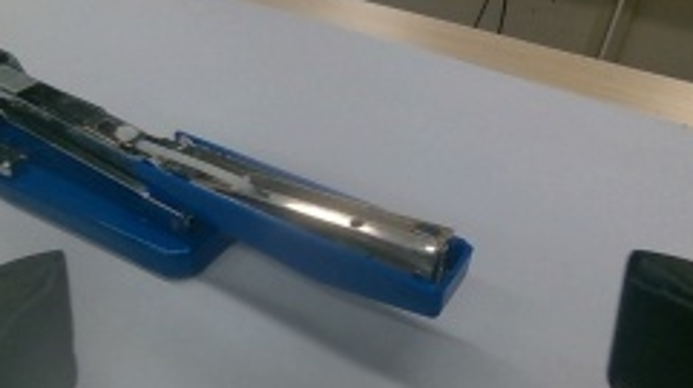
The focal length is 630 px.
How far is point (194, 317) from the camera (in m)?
0.202
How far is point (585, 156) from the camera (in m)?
0.277
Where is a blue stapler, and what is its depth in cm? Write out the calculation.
Pixel: (165, 199)
Opposite edges: (173, 276), (223, 151)
Apparent size = √((223 - 173)² + (276 - 151)²) = 135 px
True size ≈ 4.6 cm
Distance from the camera = focal length × true size / apparent size = 630 × 4.6 / 135 = 21.5 cm
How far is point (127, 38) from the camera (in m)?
0.362
